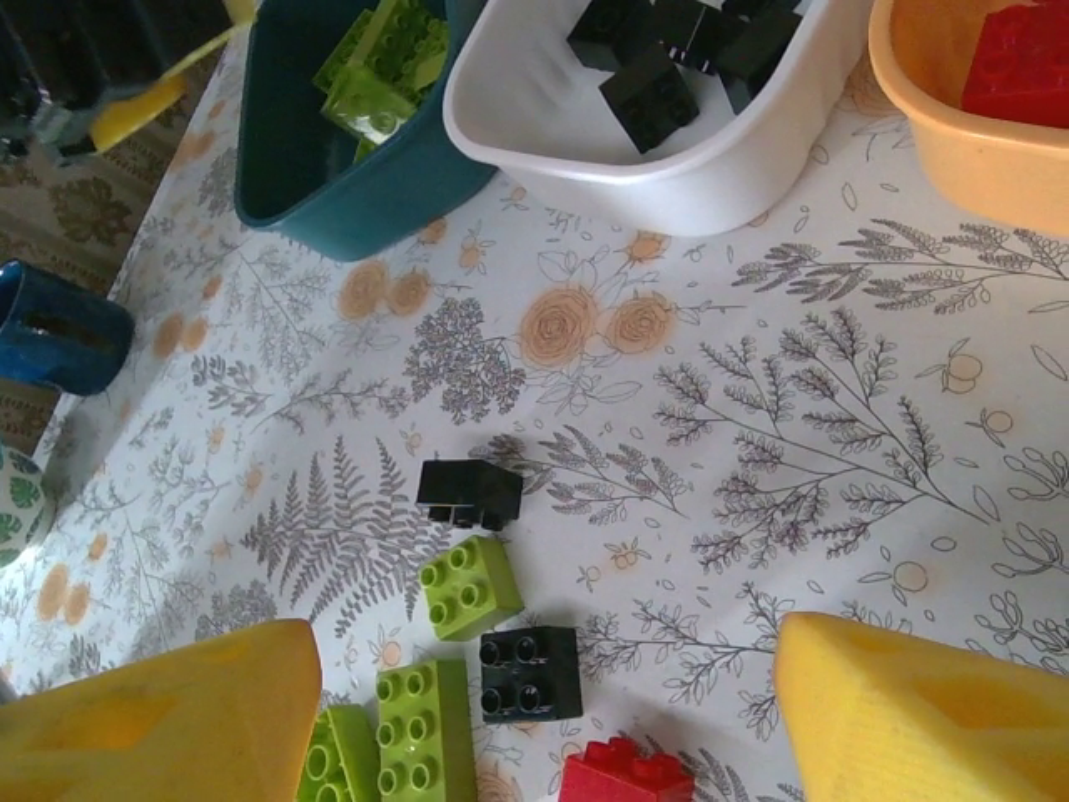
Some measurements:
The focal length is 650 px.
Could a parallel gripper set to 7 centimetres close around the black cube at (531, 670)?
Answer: yep
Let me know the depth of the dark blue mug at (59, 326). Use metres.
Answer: It's roughly 0.484 metres from the lens.
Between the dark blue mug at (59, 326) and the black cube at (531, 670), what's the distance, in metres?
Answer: 0.464 metres
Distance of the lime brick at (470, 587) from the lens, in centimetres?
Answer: 25.4 centimetres or so.
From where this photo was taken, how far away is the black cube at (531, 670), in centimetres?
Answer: Somewhere near 23.1 centimetres.
